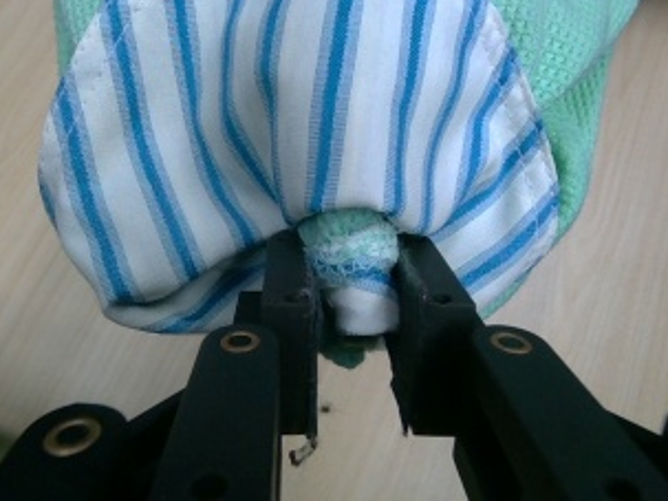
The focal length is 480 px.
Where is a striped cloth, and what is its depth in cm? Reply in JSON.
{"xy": [278, 98], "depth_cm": 8.3}
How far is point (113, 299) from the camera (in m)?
0.105
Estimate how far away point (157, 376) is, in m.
0.258
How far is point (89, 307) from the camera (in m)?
0.268
